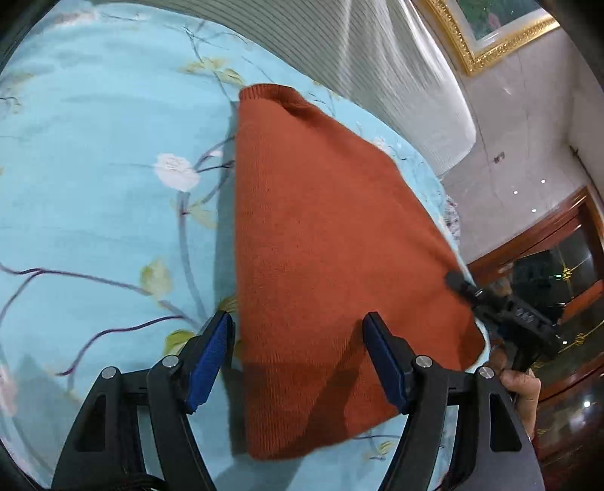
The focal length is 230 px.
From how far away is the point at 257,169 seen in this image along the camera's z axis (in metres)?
0.132

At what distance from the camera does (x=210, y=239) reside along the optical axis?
0.125 meters

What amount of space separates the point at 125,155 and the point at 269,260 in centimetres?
10.7

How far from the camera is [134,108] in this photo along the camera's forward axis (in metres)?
0.109

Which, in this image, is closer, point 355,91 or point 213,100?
point 213,100

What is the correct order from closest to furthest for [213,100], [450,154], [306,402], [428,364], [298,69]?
1. [428,364]
2. [306,402]
3. [213,100]
4. [298,69]
5. [450,154]

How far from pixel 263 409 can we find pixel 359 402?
58mm

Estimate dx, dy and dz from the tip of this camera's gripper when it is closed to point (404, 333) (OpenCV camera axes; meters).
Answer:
(0.078, 0.023, 0.020)

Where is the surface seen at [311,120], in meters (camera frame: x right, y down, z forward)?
(0.013, -0.127, 0.199)

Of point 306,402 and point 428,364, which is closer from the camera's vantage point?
point 428,364

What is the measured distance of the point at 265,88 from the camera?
17.8 centimetres

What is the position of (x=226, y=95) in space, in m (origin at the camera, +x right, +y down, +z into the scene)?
(-0.067, -0.148, 0.176)

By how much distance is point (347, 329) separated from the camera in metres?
0.123

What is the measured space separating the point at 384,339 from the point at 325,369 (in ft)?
0.122

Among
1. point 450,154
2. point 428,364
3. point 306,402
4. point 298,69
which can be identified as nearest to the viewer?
point 428,364

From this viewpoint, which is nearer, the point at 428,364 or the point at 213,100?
the point at 428,364

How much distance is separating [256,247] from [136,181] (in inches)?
3.07

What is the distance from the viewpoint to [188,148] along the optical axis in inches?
5.25

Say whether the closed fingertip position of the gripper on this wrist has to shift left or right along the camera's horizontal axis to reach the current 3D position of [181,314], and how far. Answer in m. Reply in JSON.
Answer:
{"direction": "left", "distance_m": 0.055}

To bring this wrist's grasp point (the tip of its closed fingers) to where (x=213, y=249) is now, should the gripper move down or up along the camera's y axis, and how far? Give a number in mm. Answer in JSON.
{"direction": "up", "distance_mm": 37}

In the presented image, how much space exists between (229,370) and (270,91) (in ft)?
0.732

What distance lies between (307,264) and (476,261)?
7.960ft

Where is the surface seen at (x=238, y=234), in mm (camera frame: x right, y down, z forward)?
(-30, -9, 115)

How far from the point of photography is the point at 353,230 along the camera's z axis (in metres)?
0.158

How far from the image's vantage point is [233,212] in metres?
0.142

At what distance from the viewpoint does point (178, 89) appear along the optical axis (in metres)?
0.140

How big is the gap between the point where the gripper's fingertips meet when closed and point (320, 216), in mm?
61
